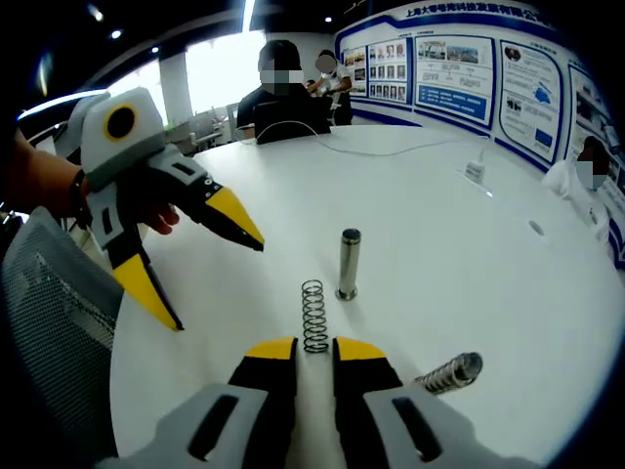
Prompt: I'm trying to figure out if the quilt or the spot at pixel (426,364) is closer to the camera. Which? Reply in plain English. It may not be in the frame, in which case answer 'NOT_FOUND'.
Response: NOT_FOUND

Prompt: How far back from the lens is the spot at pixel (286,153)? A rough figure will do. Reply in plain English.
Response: The camera is separated from the spot at pixel (286,153) by 428 millimetres.

